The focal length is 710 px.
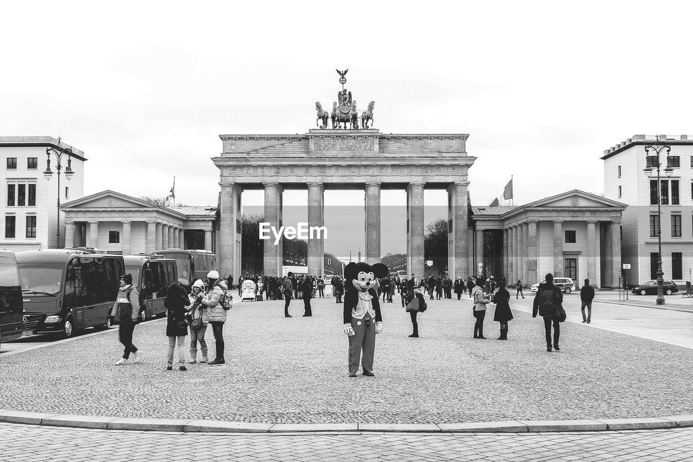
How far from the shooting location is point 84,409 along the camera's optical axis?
1007 cm

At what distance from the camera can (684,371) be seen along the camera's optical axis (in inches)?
554

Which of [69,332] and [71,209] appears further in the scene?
[71,209]

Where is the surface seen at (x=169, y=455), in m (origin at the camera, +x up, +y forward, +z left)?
(-2.36, 7.49, 1.85)

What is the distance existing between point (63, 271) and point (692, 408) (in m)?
19.4

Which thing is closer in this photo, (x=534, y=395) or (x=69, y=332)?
(x=534, y=395)

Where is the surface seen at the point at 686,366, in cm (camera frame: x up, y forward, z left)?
(-281, 1483, -707)

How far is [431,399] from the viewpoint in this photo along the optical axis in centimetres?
1074

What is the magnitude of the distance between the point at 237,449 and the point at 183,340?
7.11 m

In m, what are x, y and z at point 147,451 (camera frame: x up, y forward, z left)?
(-2.38, 7.71, 2.15)

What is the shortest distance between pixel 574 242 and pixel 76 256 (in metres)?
64.3

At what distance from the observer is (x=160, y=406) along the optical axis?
33.6 ft

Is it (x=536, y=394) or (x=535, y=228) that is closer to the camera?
(x=536, y=394)

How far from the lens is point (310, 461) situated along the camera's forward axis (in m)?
7.21

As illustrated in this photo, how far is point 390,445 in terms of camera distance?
311 inches

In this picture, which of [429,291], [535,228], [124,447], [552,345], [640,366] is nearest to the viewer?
[124,447]

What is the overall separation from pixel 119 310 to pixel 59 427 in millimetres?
6768

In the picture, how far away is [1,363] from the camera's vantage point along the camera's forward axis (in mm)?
15844

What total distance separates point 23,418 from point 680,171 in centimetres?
8094

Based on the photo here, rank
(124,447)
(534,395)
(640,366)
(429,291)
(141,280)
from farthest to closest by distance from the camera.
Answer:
(429,291) > (141,280) > (640,366) > (534,395) > (124,447)

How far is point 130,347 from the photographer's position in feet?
50.6

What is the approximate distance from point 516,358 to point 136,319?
861cm

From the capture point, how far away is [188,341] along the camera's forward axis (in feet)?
67.2
